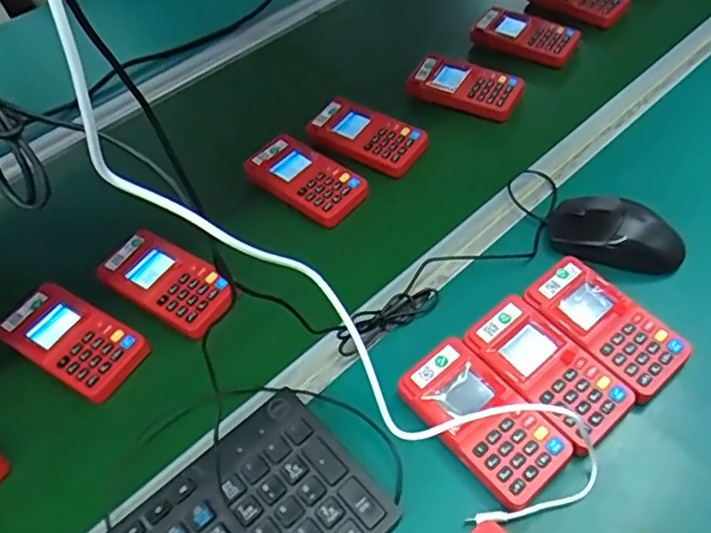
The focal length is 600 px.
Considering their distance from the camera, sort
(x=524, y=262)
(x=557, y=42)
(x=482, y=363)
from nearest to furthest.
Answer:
(x=482, y=363)
(x=524, y=262)
(x=557, y=42)

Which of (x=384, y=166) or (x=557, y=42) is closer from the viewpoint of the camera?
(x=384, y=166)

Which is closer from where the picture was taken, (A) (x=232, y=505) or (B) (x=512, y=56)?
(A) (x=232, y=505)

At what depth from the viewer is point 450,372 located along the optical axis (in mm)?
438

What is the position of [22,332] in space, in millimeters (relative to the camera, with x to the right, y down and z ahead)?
(-276, 55, 523)

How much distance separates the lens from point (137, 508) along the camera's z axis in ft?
1.344

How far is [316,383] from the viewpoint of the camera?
0.472 m

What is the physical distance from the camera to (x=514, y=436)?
0.404m

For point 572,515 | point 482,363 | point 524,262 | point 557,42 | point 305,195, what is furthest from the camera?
point 557,42

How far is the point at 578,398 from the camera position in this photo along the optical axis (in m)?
0.414

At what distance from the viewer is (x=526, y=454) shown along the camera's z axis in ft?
1.304

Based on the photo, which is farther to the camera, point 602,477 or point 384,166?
point 384,166

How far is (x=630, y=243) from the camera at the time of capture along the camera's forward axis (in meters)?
0.467

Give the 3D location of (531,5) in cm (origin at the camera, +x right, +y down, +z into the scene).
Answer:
(22.6, -33.5, 75.7)

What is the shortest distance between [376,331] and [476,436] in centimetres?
11.8

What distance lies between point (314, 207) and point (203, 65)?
0.451 m

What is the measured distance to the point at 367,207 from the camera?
3.155 ft

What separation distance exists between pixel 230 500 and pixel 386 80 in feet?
2.295

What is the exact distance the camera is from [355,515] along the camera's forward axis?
0.392 m

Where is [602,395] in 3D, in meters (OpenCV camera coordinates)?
(0.174, 0.091, 0.412)

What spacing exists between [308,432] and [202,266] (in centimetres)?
19.4

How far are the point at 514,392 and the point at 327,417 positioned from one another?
0.137 m

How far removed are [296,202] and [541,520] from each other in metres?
0.353
